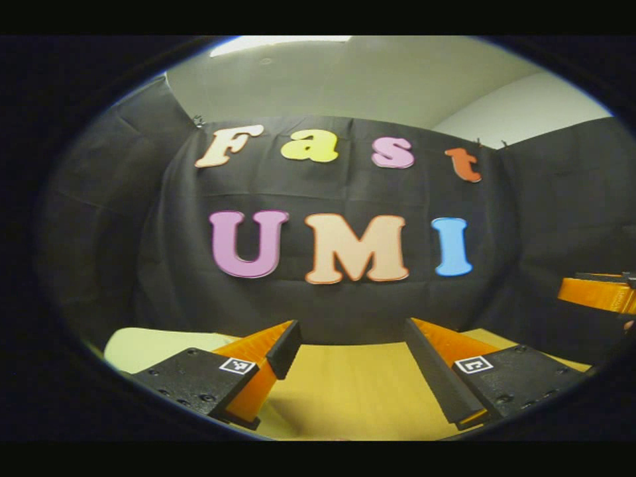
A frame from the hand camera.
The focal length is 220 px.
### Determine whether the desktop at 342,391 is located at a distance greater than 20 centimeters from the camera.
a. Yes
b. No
a.

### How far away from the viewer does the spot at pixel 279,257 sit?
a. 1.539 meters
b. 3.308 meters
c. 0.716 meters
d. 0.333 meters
c.

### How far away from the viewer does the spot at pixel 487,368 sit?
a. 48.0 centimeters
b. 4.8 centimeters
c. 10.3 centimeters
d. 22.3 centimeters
b.

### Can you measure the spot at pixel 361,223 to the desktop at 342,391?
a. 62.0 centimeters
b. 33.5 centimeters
a.

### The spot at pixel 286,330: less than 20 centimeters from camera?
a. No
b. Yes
b.

